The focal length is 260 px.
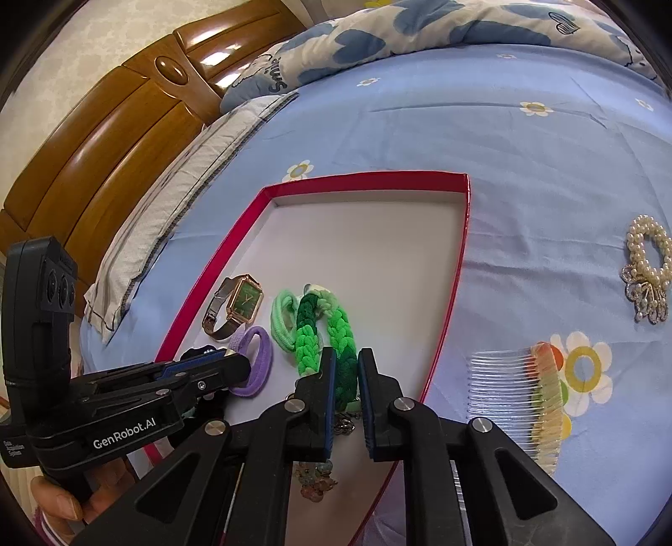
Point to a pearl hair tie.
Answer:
(647, 261)

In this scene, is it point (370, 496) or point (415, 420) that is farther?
point (370, 496)

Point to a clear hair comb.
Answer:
(513, 391)

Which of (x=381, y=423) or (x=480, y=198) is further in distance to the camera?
(x=480, y=198)

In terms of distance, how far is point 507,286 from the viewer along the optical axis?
0.13 metres

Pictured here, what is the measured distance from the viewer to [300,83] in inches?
23.06

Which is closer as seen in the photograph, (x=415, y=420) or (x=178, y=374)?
(x=415, y=420)

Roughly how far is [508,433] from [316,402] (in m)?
0.09

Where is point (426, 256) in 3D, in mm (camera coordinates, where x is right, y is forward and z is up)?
(57, 165, 21)

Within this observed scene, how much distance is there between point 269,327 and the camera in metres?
0.19

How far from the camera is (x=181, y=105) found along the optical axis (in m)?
0.64

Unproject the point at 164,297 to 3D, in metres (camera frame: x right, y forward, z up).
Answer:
(-0.248, 0.300, -0.012)

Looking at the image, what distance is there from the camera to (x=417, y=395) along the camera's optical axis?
12.2 centimetres

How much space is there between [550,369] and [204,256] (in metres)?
0.36

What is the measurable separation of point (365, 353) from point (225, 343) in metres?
0.14

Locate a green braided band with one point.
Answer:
[326,336]

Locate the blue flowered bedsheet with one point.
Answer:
(546, 147)

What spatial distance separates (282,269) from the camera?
0.713 feet

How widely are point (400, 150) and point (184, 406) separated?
0.28m

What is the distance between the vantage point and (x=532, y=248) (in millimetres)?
134

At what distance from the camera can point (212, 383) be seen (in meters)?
0.13
